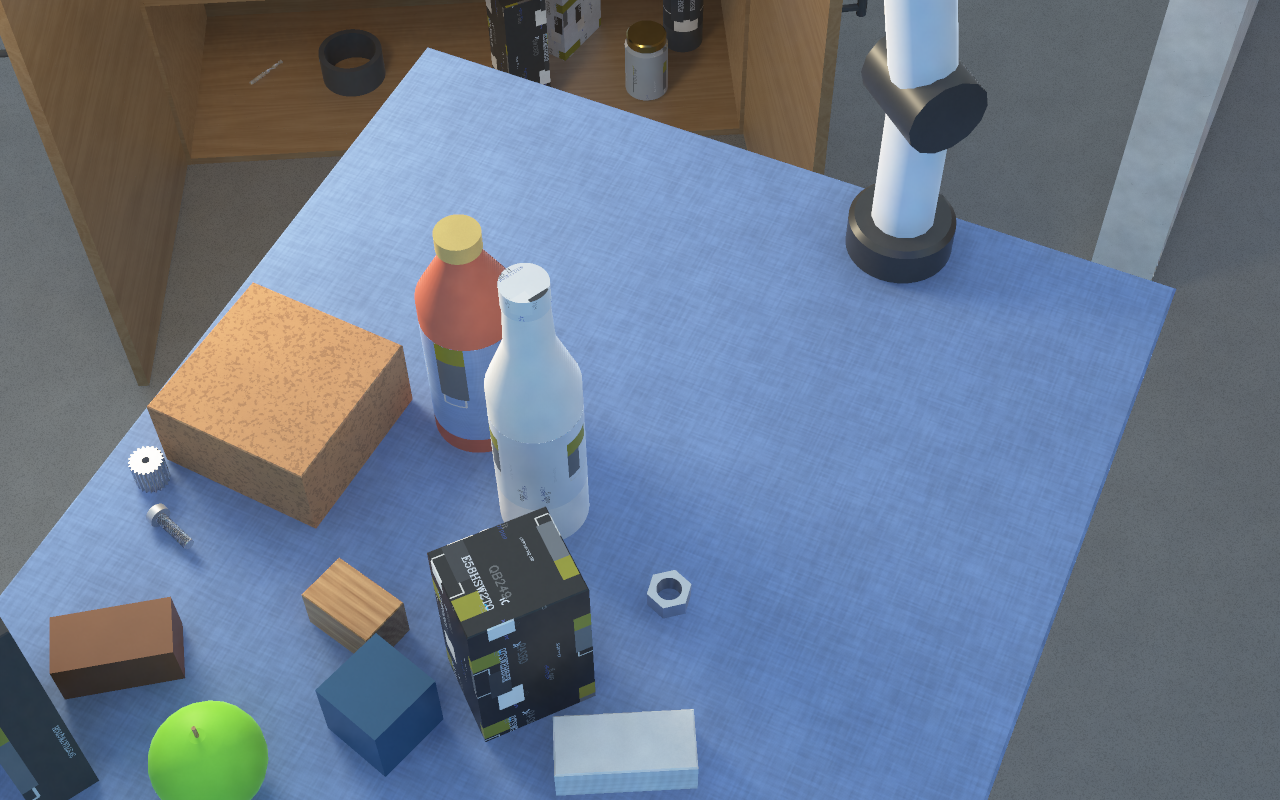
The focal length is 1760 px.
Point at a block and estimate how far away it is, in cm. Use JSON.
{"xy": [116, 648], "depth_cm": 108.4}
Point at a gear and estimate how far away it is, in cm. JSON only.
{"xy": [149, 469], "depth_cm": 117.7}
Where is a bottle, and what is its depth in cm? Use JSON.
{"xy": [460, 330], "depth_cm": 110.4}
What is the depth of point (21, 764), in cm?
100.6
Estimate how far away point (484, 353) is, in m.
1.13
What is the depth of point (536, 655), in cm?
102.6
